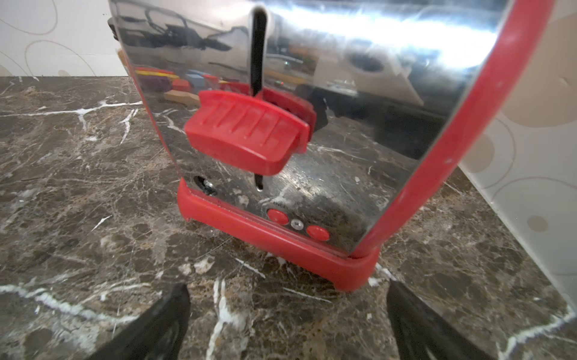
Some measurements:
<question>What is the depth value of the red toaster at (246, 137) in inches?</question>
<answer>Roughly 2.7 inches</answer>
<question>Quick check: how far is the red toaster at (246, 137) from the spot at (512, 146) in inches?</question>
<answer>Roughly 14.2 inches</answer>
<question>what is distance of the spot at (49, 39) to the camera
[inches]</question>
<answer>Roughly 13.3 inches</answer>
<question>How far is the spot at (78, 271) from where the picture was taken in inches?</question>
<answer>Roughly 6.5 inches</answer>
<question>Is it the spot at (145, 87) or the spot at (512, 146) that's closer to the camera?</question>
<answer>The spot at (145, 87)</answer>
